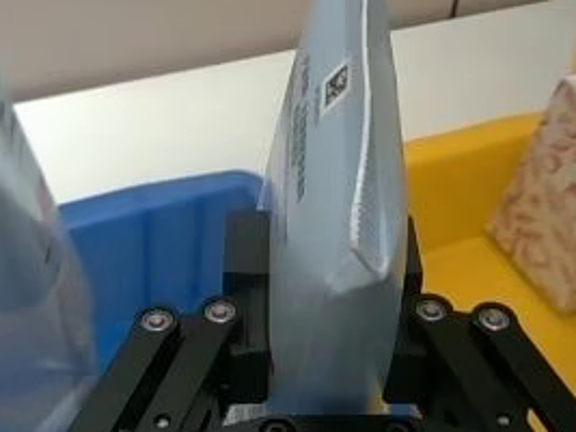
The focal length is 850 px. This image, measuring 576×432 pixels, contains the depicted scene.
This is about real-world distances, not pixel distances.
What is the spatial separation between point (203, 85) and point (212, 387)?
385 mm

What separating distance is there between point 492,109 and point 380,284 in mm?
454

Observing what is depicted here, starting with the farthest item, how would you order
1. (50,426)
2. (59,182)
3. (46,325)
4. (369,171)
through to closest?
(59,182), (50,426), (46,325), (369,171)

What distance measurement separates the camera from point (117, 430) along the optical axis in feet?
0.449

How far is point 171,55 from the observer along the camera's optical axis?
0.520 metres

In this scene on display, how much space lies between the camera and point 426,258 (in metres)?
0.434

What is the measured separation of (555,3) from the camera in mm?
661

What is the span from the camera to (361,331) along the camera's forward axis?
5.14 inches

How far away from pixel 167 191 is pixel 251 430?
0.234 metres

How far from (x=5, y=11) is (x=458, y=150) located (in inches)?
9.81

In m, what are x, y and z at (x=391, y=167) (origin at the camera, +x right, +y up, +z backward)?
(0.015, 0.007, -0.127)

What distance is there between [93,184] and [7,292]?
0.706 ft

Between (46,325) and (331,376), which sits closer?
(331,376)

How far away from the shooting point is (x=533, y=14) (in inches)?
25.45

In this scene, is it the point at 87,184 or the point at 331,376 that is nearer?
the point at 331,376

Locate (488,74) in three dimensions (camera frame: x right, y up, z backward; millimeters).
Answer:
(138, 98, -579)

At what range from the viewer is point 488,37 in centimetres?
61.1

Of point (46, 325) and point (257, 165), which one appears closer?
point (46, 325)

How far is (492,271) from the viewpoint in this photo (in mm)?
435

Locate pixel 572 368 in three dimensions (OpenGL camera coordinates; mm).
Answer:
(131, -69, -398)

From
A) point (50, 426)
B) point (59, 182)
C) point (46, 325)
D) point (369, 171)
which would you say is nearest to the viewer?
point (369, 171)

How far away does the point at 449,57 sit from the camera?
1.918 feet

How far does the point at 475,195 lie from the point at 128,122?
19.8cm
